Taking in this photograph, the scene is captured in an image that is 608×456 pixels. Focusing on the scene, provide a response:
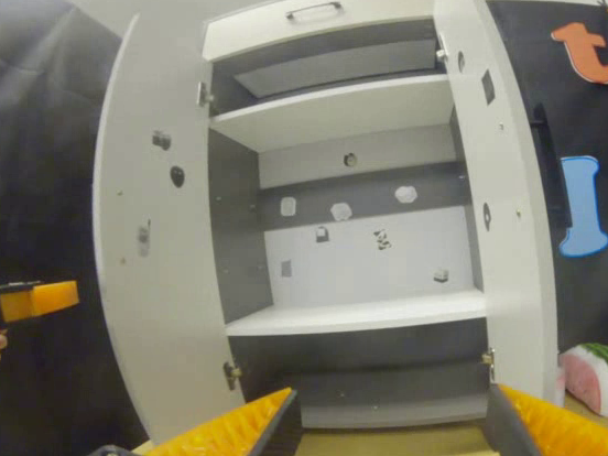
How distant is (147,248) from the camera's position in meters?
0.458

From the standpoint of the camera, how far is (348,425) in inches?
21.37

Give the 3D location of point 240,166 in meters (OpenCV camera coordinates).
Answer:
(-0.152, -0.160, 0.812)

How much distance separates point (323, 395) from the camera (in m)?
0.687

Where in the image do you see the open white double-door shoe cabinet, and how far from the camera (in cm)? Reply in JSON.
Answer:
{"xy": [344, 207], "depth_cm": 87.0}

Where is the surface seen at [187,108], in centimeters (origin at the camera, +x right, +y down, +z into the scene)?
(-22.0, -24.0, 58.5)

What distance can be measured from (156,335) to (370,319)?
0.338m

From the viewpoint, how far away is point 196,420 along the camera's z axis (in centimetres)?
44.6

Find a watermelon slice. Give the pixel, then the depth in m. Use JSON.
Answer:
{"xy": [600, 379], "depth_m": 0.461}

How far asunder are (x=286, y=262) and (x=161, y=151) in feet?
1.605

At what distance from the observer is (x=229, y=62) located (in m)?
0.690

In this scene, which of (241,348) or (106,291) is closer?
(106,291)

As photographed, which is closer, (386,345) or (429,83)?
(429,83)

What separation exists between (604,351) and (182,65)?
1093 mm

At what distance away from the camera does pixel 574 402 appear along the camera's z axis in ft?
1.789

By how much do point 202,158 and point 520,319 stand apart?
587mm

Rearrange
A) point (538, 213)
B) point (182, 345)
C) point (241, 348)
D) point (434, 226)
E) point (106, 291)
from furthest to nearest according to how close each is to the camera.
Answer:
point (434, 226)
point (241, 348)
point (182, 345)
point (106, 291)
point (538, 213)

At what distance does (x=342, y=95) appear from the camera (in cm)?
59.0

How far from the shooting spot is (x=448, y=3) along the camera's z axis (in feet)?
1.303
